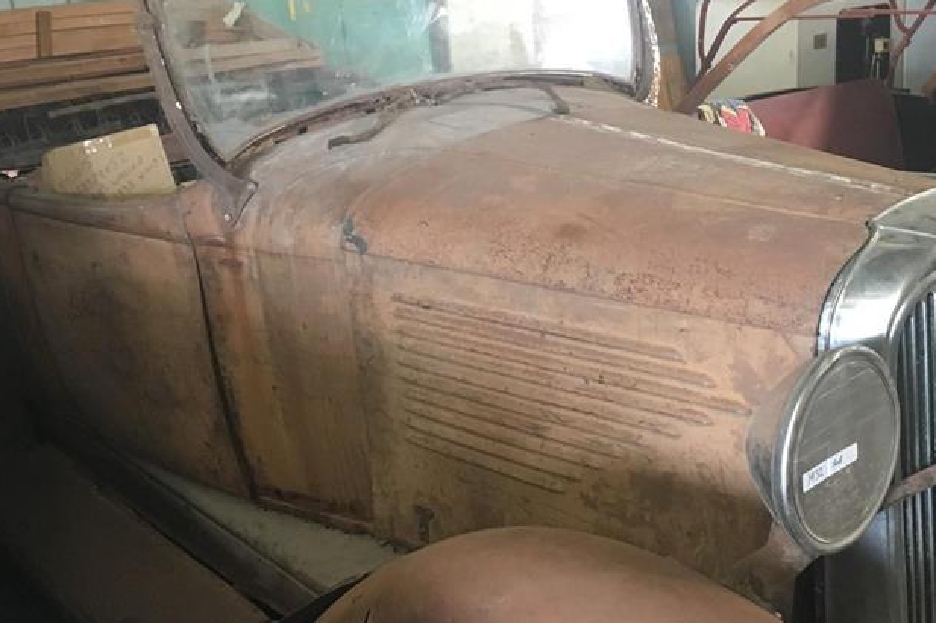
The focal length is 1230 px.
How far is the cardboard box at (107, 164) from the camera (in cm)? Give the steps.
Edge pixels: (39, 183), (167, 154)
Physical size ≈ 34.1 cm
Size in the image = √((167 - 39)² + (183 - 154)²) = 131 px
Depth = focal length · physical size / size in the image = 1230 · 34.1 / 131 = 320.2 cm
